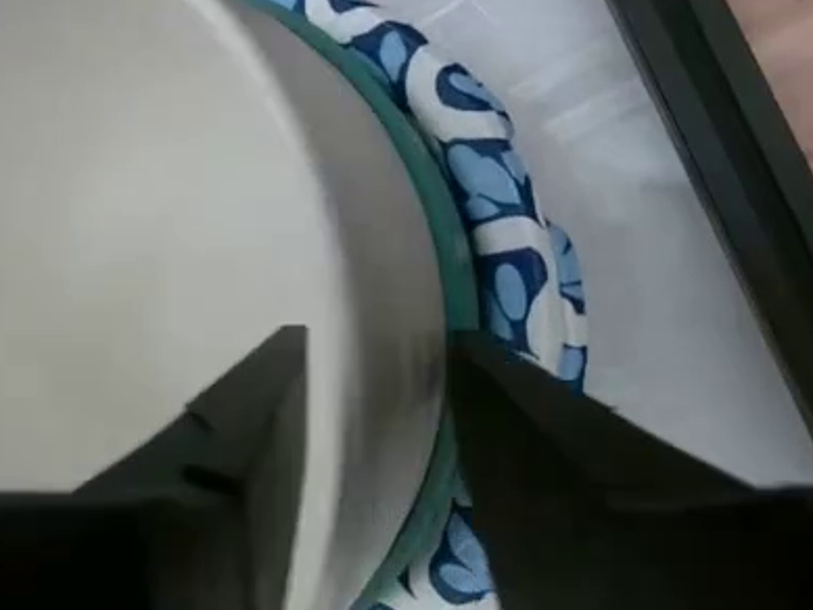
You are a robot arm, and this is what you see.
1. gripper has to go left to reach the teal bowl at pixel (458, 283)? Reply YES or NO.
NO.
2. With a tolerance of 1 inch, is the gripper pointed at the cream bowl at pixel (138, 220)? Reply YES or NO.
NO.
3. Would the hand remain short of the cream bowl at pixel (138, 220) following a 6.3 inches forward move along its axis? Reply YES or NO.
NO.
